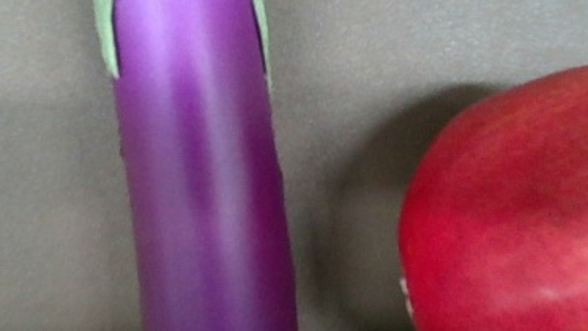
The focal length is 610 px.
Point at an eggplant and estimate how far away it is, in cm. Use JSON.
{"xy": [200, 229], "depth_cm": 12.9}
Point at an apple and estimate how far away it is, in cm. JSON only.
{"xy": [569, 249], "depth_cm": 10.1}
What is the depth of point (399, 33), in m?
0.154
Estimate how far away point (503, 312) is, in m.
0.106
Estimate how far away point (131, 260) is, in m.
0.168
